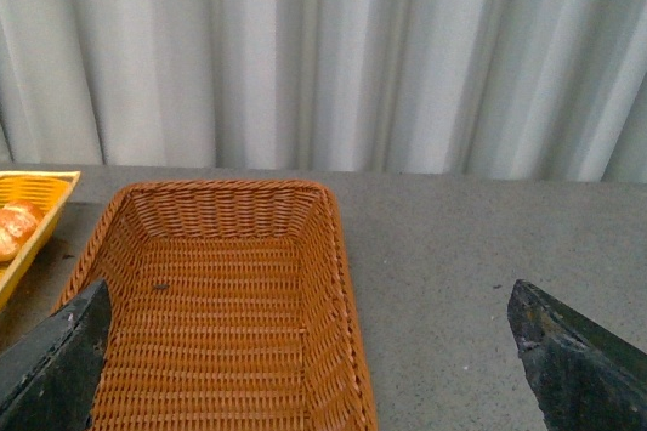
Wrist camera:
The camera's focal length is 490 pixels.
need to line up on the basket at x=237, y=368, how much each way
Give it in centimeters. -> Adjust 2.8 centimetres left and 26.6 centimetres down.
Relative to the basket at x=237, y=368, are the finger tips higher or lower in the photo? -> In the photo, the finger tips appear higher than the basket at x=237, y=368.
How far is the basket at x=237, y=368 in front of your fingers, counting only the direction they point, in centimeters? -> 19.5 centimetres forward.
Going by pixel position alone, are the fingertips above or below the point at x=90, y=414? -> In the picture, the fingertips are above the point at x=90, y=414.
